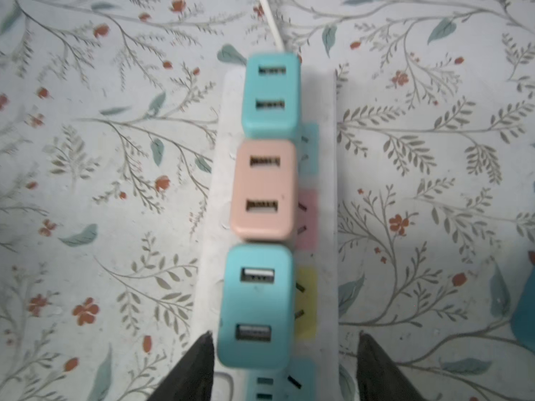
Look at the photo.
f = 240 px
**How far from the tips of my gripper is the teal plug at (270, 111) in centimeters? No need to be exact.**
9cm

**How far from the tips of my gripper is the pink socket at (266, 175) in centimeters? No need to be exact.**
6cm

**How far from the tips of my gripper is the white power strip in centimeters? No need to be exact.**
3cm

